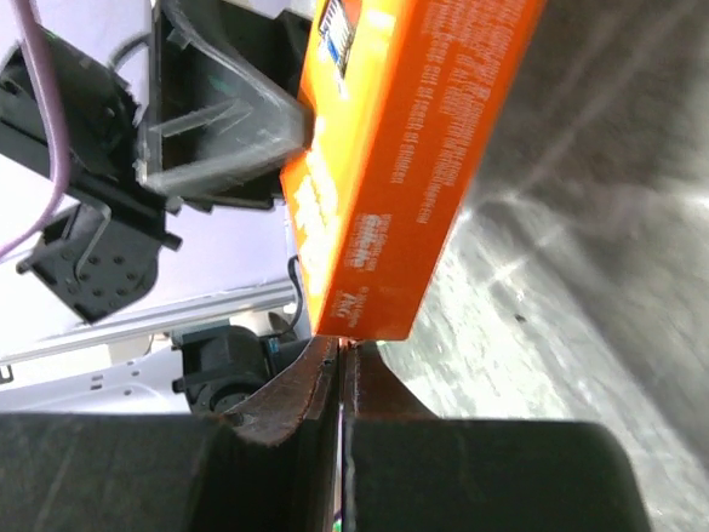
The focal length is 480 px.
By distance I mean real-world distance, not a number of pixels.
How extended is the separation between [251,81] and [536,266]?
0.120 m

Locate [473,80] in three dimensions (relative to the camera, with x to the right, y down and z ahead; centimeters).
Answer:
(2.1, -3.3, 8.4)

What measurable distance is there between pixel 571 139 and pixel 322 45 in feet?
0.257

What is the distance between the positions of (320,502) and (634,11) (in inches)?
4.76

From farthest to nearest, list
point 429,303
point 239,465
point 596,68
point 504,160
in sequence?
point 429,303 → point 504,160 → point 596,68 → point 239,465

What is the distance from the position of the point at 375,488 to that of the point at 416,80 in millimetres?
71

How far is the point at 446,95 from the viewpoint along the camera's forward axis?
8.5 cm

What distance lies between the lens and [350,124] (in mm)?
103

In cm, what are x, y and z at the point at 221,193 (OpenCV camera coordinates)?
(-6.0, -3.3, 21.7)

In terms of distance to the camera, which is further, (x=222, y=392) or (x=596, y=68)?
(x=222, y=392)

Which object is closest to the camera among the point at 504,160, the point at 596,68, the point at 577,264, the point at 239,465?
the point at 239,465

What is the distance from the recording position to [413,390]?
0.310 metres

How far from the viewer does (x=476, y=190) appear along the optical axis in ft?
0.615

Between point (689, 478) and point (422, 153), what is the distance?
0.105 meters

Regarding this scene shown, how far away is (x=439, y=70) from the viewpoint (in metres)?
0.082

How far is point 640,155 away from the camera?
0.368ft

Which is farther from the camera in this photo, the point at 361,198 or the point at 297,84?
the point at 297,84

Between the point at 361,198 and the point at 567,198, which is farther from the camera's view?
the point at 567,198

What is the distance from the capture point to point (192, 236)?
0.679 m

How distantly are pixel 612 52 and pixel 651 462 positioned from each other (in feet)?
0.353

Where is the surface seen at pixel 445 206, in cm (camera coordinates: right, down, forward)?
(1.9, -1.2, 9.8)

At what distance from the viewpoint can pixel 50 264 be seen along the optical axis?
0.973 ft

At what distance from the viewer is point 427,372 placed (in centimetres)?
28.1
